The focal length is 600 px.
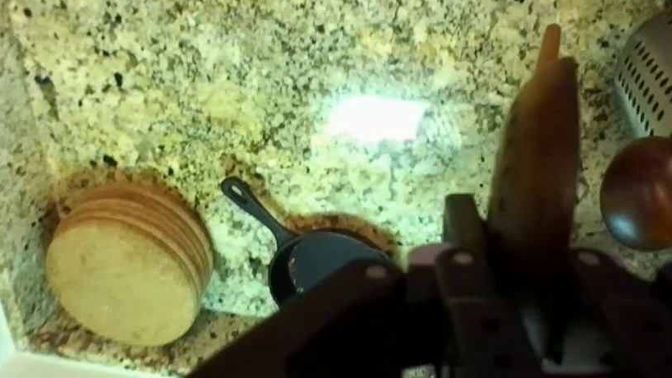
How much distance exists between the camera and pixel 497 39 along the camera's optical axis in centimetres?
55.7

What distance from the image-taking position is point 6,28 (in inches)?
25.62

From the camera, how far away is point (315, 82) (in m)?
0.620

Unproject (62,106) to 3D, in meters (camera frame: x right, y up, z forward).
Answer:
(-0.304, 0.092, 0.701)

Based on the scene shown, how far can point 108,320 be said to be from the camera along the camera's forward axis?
2.423 feet

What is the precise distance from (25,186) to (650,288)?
73.4 cm

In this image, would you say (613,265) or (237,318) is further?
(237,318)

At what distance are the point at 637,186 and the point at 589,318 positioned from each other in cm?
28.2

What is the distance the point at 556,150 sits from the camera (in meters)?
0.122

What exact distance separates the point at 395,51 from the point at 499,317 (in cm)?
51.5

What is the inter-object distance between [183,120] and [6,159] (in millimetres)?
193

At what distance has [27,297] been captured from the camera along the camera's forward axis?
75.8 cm

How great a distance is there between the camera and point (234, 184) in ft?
2.207

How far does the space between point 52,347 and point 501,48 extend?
2.083 feet

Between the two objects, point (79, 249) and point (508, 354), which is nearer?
point (508, 354)

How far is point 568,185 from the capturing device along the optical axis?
122 mm

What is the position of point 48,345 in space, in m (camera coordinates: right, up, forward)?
(-0.351, -0.192, 0.773)

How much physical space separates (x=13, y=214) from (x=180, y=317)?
0.218 m

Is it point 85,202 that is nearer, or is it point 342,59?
point 342,59

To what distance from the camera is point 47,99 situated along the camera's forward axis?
2.302 feet

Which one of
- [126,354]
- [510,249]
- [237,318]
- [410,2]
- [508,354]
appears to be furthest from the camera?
[237,318]

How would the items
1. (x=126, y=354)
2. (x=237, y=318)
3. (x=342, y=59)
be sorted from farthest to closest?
(x=237, y=318) → (x=126, y=354) → (x=342, y=59)

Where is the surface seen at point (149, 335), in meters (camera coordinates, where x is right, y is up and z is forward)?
(-0.219, -0.174, 0.737)
